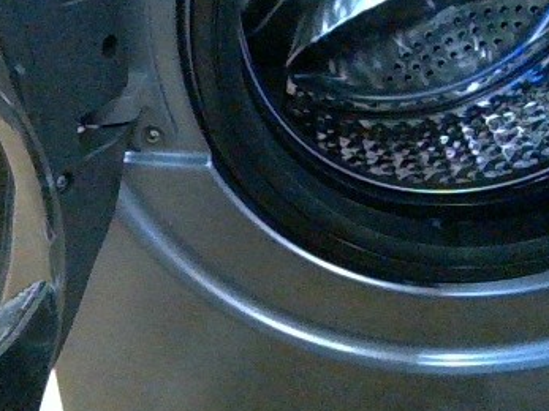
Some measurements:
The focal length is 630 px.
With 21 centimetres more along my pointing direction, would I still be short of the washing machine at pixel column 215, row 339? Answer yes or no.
Yes.

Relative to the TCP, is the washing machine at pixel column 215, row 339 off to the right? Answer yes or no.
No.

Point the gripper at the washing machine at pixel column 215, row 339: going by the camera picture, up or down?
Down.

